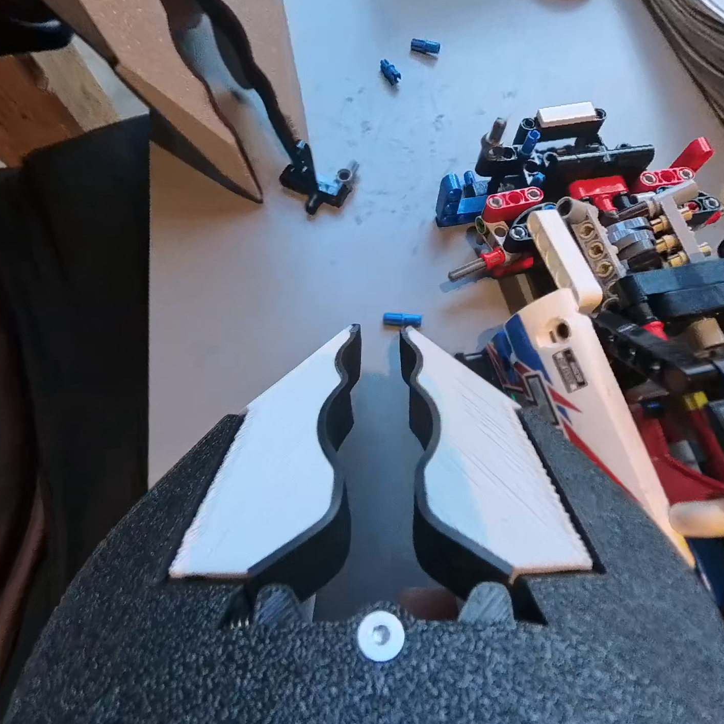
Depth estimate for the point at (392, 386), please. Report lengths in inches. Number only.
6

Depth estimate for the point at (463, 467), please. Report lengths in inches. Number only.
3

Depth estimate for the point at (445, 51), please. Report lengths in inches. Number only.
9

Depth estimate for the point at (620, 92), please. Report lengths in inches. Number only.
8

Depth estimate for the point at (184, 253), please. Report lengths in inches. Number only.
7

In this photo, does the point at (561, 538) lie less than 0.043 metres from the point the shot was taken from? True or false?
false

